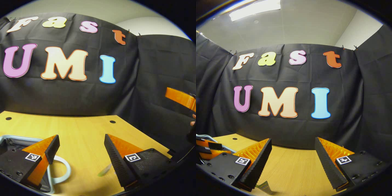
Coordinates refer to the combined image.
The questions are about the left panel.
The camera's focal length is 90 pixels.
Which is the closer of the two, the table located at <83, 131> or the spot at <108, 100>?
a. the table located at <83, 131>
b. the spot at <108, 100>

a

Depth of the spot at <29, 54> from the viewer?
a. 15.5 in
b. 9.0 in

a

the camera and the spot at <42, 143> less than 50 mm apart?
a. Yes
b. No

b

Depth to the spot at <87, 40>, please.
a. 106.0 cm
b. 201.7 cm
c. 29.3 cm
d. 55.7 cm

d

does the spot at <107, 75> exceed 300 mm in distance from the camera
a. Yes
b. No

a

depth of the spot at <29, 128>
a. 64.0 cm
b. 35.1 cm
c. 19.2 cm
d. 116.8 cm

b

